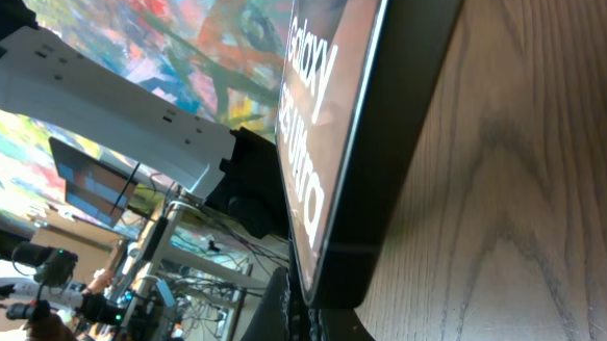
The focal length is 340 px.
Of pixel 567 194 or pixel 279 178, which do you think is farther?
pixel 279 178

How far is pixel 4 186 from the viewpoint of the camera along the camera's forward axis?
3.009m

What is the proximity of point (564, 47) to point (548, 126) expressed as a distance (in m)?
0.074

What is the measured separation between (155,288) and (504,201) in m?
1.379

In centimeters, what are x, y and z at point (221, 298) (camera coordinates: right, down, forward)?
(-56.5, 88.3, 229.7)

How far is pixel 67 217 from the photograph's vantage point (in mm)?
3331

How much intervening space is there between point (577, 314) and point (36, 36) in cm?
41.7

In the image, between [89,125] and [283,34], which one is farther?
[283,34]

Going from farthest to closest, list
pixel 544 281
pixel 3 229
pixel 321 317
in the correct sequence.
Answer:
pixel 3 229
pixel 544 281
pixel 321 317

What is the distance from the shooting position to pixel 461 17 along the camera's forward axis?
1.358ft

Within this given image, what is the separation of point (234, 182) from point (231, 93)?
2.882 ft

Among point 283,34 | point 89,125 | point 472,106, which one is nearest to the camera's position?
point 89,125

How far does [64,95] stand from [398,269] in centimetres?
32.1

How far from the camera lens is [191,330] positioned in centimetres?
274.1

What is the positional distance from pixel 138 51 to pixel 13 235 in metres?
4.133

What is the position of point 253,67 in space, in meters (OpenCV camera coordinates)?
(-0.151, -0.312, 1.012)

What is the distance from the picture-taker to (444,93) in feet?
1.232

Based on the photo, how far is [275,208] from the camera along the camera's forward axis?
1.130 feet

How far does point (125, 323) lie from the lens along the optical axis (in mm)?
1218

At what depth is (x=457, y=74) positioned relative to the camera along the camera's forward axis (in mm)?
372

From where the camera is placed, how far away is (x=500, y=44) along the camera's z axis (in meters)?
0.340

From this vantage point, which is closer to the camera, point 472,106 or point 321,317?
point 321,317

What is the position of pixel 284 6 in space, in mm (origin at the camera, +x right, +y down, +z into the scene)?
(-46, -401, 821)
